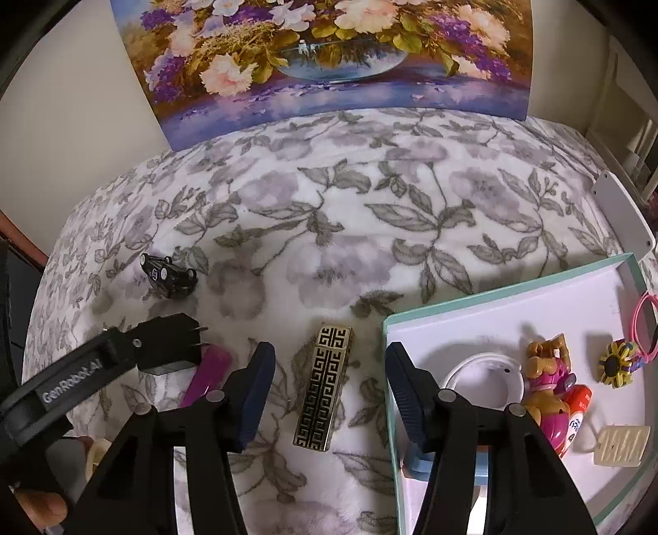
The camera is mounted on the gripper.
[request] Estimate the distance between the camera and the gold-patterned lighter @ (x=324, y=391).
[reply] The gold-patterned lighter @ (x=324, y=391) sits 14cm from the camera.
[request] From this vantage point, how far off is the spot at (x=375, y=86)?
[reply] The spot at (x=375, y=86) has a depth from the camera of 25cm.
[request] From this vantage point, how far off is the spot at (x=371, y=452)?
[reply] The image puts the spot at (x=371, y=452) at a depth of 13cm.
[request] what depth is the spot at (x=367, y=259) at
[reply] Measured from the camera, the spot at (x=367, y=259) is 18cm away.
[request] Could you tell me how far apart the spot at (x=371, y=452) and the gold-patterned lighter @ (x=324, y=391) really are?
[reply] From the spot at (x=371, y=452) to the gold-patterned lighter @ (x=324, y=391) it is 5cm.
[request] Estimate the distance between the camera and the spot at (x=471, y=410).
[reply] The distance from the camera to the spot at (x=471, y=410) is 6cm.
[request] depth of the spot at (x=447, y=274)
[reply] The spot at (x=447, y=274) lies at roughly 17cm from the camera.
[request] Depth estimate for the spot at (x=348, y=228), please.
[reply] The spot at (x=348, y=228) sits 20cm from the camera.
